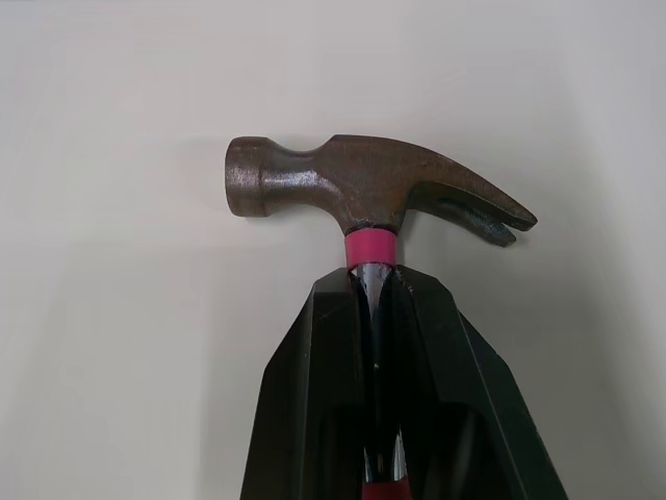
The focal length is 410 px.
**Question:** Can you tell how far the rusty-headed pink hammer @ [354, 192] is from the camera? In metres, please. Tell me briefly.
**Answer:** 0.098 metres or so.

**Question:** From the camera's point of view, which is nearer: the spot at pixel [470, 357] or the spot at pixel [153, 327]? Answer in a sentence.
**Answer:** The spot at pixel [470, 357] is closer.

**Question:** How far does the spot at pixel [36, 431] lie from the point of view of this shot? In metres, please. Tell me briefly.
**Answer:** Estimated at 0.092 metres.

**Question:** How distant is the rusty-headed pink hammer @ [354, 192] from the spot at pixel [556, 85]? In metres, please. Tell me briefly.
**Answer:** 0.085 metres

**Question:** Could you work out the distance between the spot at pixel [470, 357] and the spot at pixel [153, 327]? In metres, please. Answer in a sentence.
**Answer:** My estimate is 0.075 metres.

**Question:** If you stretched a string from the spot at pixel [34, 356] straight to the spot at pixel [36, 431], how long would it be? In metres, please. Tell me briefly.
**Answer:** approx 0.017 metres

**Question:** Is the spot at pixel [209, 445] farther from the camera than the spot at pixel [556, 85], or is it the other way around? Tell me briefly.
**Answer:** Probably the spot at pixel [556, 85].

**Question:** please estimate depth for the spot at pixel [482, 255]
In metres, please. Answer in a sentence.
**Answer:** The camera is 0.108 metres from the spot at pixel [482, 255].

